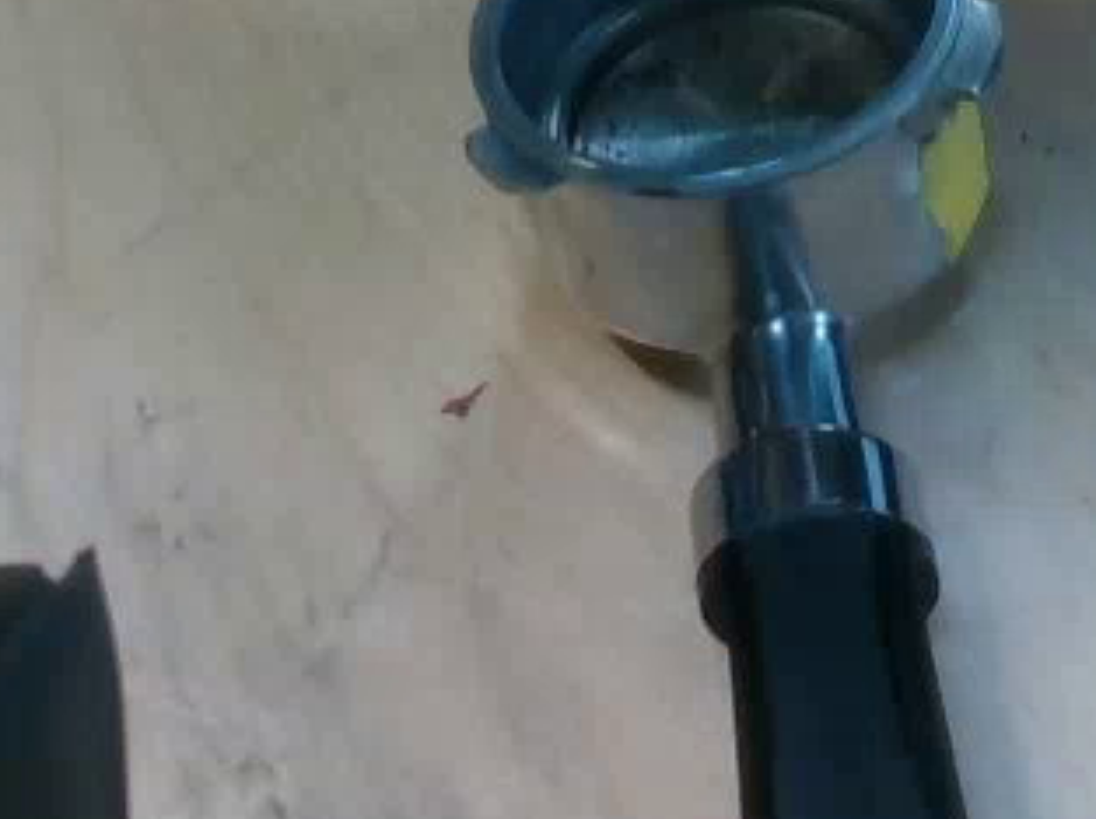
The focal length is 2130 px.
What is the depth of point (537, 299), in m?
0.278
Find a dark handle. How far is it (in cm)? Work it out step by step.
Pixel: (821, 600)
Edges: (741, 769), (949, 742)
Size in the image = sqrt((949 - 741)^2 + (769 - 742)^2) = 210 px
Physical size: about 2.0 cm
Depth = focal length * physical size / size in the image = 2130 * 2.0 / 210 = 20.3 cm
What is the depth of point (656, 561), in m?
0.252
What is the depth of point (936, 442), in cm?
25.8
